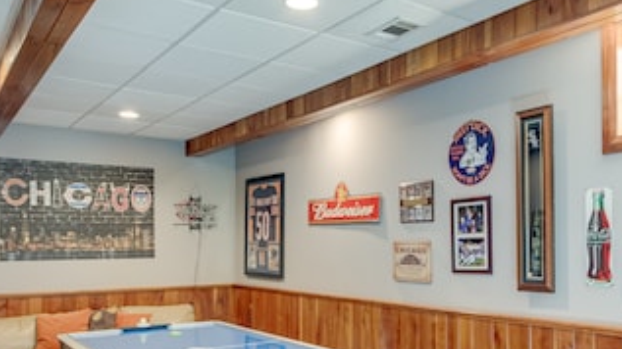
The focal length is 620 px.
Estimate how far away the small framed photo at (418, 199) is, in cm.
462.9
